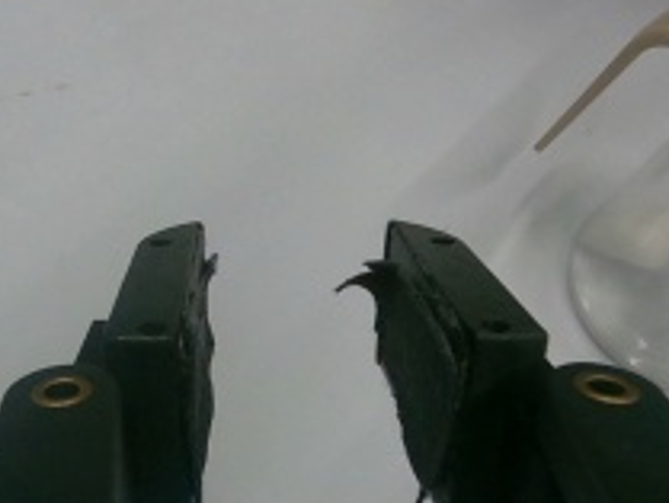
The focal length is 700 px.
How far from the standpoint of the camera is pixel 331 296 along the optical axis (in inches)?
9.50

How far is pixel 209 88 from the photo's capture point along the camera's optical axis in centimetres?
27.4

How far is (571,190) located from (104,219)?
18.1cm

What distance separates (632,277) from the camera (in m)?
0.268

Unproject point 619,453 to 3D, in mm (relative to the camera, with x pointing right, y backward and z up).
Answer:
(27, -68, -19)

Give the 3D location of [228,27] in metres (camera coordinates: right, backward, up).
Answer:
(-0.045, -0.292, 0.093)

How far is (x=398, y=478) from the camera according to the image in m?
0.215

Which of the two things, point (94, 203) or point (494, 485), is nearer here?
point (494, 485)

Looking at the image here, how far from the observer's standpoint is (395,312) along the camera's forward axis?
0.345 feet

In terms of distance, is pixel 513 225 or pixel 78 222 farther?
pixel 513 225

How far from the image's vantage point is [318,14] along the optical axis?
1.007 feet

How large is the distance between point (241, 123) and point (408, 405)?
0.192 metres

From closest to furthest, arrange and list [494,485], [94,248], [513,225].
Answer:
[494,485]
[94,248]
[513,225]

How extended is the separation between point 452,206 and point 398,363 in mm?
177

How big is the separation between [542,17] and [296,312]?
0.638 ft

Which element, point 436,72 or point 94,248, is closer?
point 94,248

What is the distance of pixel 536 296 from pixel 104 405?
0.701 feet

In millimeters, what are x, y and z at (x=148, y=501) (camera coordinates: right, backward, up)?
(-22, -80, -30)

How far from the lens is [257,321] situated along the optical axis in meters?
0.230

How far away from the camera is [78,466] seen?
2.40 inches

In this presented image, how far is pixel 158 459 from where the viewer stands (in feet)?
0.262

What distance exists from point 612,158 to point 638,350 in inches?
3.38

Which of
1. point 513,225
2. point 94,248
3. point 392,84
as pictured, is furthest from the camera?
point 392,84
